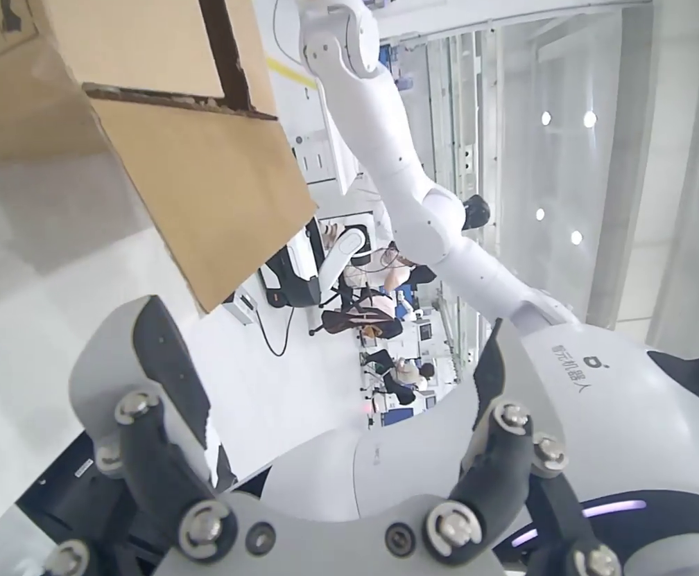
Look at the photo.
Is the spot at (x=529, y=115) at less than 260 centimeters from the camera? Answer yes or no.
No

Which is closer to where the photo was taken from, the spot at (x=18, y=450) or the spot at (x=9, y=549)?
The spot at (x=18, y=450)

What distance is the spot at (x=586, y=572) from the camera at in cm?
6.0 centimeters

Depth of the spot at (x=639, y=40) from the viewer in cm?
450.3 centimeters

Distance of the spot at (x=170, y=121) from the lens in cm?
20.0 centimeters

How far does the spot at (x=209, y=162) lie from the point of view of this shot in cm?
22.9 centimeters

